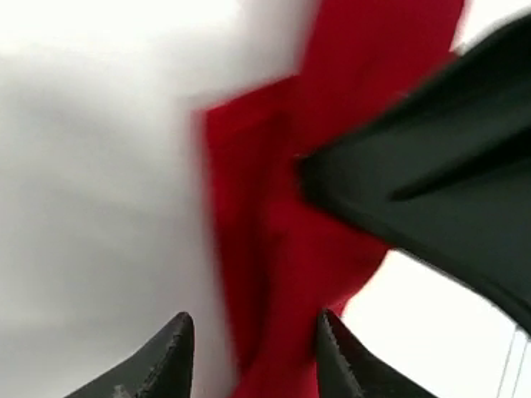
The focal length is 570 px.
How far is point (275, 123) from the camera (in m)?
0.16
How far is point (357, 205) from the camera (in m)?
0.14
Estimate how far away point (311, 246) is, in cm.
16.0
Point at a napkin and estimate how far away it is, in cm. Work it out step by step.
Pixel: (276, 262)
Edges: (212, 211), (380, 264)
Apparent span = sqrt((380 - 212)^2 + (264 - 211)^2) = 176 px
Real span ≈ 5.4 cm
Distance from the camera = focal length * real span / apparent span = 570 * 5.4 / 176 = 17.5 cm
